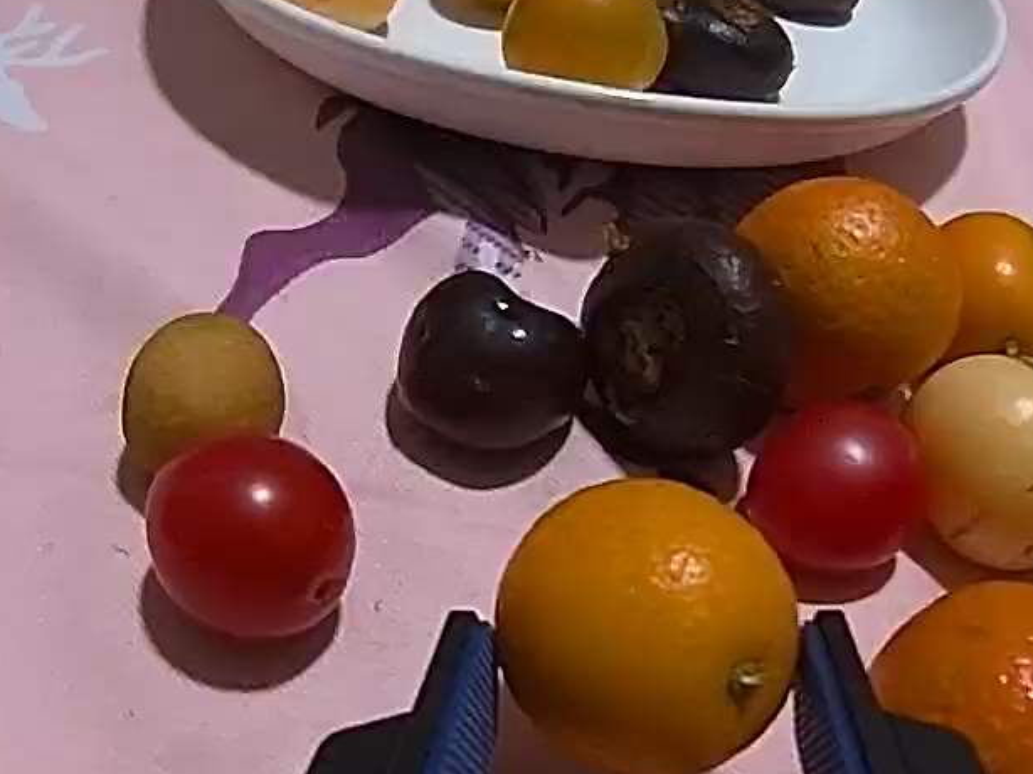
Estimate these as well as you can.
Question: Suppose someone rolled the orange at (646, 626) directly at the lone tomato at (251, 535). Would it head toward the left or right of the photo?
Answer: left

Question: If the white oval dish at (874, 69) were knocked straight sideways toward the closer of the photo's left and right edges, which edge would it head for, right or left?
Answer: right

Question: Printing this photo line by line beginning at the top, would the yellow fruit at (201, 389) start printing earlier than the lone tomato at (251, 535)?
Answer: yes

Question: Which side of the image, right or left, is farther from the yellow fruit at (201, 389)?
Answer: right

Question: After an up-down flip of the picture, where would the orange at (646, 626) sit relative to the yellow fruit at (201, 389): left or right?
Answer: right

